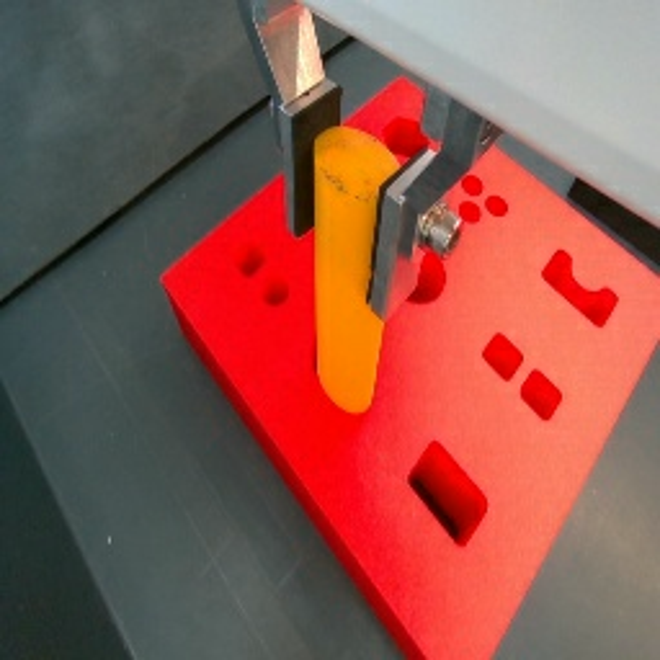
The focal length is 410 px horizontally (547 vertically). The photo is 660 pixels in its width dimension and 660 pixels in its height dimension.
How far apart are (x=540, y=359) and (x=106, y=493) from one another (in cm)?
26.0

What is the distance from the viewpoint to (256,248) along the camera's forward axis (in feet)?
0.85

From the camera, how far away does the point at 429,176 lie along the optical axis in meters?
0.11

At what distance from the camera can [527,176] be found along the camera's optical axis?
0.28 m

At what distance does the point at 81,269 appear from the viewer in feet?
1.01

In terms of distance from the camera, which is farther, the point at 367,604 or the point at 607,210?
the point at 607,210

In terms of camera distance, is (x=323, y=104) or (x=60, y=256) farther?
(x=60, y=256)

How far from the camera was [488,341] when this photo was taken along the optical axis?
0.753ft

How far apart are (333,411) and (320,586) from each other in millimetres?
76

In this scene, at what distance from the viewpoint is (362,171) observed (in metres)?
0.13

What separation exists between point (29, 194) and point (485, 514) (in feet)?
1.11

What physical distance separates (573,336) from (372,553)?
5.91 inches

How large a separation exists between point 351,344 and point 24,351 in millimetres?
245

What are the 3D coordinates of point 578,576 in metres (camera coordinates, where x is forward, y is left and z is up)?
(0.229, -0.147, -0.105)

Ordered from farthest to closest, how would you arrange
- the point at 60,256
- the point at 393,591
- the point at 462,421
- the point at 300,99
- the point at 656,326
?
the point at 60,256 → the point at 656,326 → the point at 462,421 → the point at 393,591 → the point at 300,99

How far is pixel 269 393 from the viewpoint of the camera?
0.22 metres

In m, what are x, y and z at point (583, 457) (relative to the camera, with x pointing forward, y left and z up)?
(0.204, -0.133, -0.048)

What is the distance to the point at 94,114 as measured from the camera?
307 mm

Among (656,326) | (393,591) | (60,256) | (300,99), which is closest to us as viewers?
(300,99)

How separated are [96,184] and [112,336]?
0.10m

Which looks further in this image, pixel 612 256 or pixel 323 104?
pixel 612 256

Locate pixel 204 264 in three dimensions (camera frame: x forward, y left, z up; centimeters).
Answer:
(24.9, 7.2, 3.2)

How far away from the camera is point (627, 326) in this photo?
0.23 metres
